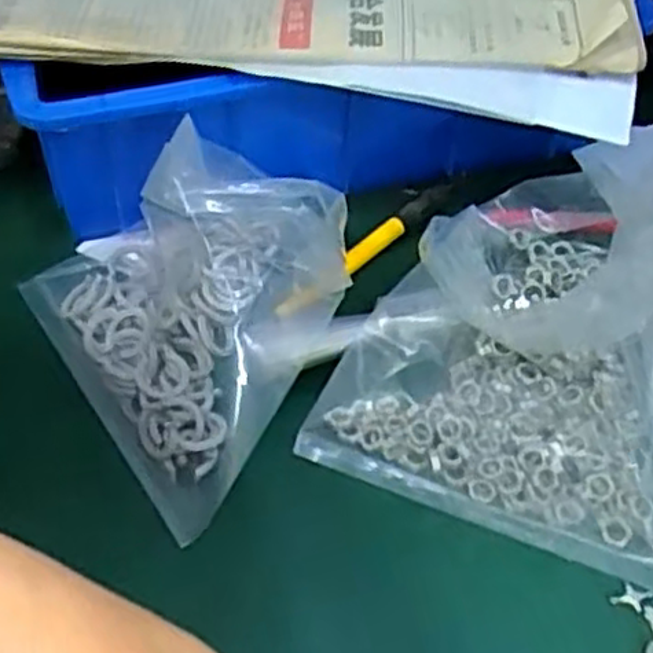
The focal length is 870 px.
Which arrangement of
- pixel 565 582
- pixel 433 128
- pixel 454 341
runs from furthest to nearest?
pixel 433 128
pixel 454 341
pixel 565 582

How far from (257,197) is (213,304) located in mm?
70

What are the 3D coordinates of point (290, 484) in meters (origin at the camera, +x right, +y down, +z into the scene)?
(-0.014, 0.060, 0.339)

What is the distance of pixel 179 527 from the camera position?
32.0cm

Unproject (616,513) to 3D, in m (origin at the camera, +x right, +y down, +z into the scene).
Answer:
(0.102, 0.065, 0.326)

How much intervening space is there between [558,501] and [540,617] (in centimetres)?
4.1

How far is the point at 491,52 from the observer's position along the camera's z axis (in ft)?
1.125

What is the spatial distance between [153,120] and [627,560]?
0.245m

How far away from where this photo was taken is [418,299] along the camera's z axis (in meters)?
0.362

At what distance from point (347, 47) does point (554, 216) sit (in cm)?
11.7

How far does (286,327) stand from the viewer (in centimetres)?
34.8

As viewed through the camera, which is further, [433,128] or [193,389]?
[433,128]

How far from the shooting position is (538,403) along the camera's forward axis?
0.346 metres

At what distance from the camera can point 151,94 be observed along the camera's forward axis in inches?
13.63

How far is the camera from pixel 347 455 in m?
0.340

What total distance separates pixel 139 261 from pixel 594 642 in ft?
0.773

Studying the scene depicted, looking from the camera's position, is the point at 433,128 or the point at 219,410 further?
the point at 433,128

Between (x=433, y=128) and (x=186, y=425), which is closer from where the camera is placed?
(x=186, y=425)

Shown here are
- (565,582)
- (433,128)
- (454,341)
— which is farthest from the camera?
(433,128)

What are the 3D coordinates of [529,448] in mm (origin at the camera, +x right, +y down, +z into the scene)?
(74, 44, 334)

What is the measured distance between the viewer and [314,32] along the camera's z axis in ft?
1.136

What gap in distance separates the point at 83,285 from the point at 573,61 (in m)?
0.227

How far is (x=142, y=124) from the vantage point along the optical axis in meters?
0.354
